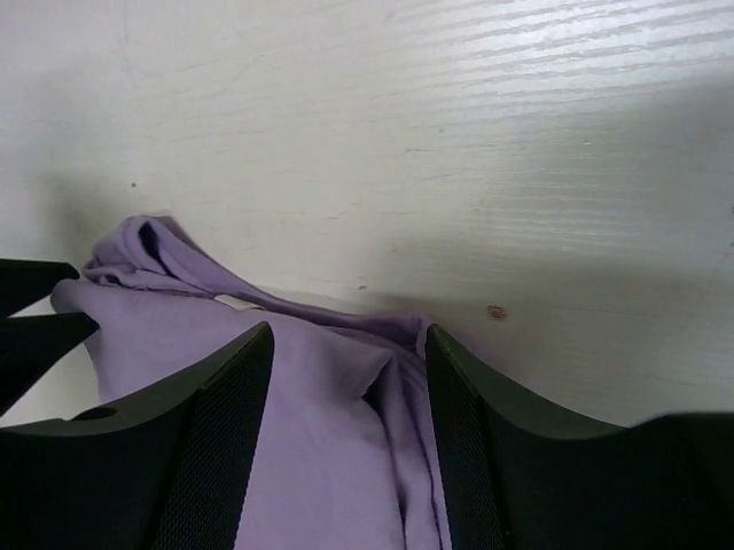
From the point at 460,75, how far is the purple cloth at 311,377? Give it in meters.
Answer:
0.129 m
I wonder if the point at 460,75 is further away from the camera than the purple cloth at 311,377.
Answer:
Nope
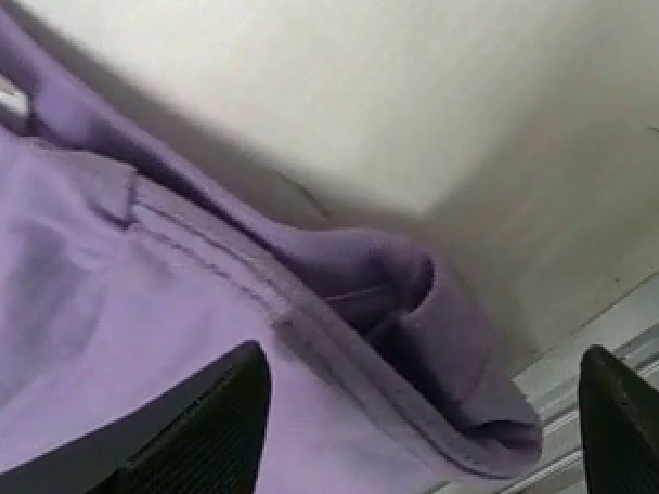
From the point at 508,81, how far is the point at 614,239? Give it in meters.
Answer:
0.036 m
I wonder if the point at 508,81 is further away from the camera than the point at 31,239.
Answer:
Nope
